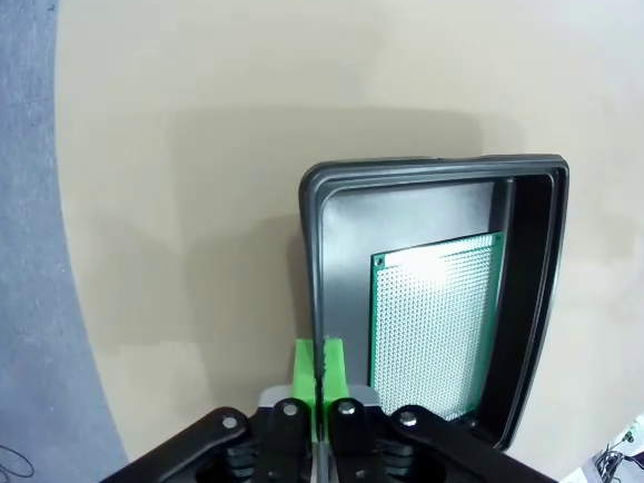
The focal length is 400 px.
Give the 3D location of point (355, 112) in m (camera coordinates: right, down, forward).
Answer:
(0.014, -0.055, 0.166)

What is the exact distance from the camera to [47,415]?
96.9cm

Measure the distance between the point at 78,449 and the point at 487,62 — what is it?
145.9 centimetres

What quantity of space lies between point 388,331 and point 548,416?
0.24m

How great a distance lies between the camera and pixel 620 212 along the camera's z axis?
0.26m

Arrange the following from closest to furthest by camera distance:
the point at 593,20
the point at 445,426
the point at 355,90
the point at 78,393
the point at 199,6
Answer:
1. the point at 445,426
2. the point at 199,6
3. the point at 355,90
4. the point at 593,20
5. the point at 78,393

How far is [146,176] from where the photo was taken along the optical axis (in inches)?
5.65

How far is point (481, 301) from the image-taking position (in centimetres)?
18.6

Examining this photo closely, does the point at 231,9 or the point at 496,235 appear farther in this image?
the point at 496,235

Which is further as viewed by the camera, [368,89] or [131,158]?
[368,89]

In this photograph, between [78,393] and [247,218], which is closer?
[247,218]

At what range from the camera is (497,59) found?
0.607 ft

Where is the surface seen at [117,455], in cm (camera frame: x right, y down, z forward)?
(-68.3, 71.6, 108.2)

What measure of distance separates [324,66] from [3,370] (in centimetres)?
129.9

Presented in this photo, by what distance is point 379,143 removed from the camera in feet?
0.57

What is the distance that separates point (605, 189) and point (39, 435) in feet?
4.97

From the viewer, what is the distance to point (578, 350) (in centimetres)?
27.9

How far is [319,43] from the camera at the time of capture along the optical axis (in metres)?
0.15

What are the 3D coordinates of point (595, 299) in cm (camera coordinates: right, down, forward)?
(22.3, 4.7, 27.0)

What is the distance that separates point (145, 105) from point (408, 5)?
12.5cm

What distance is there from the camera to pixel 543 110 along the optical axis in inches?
8.03

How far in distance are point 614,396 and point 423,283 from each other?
1.231 feet

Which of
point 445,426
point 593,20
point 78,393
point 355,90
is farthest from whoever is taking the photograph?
point 78,393
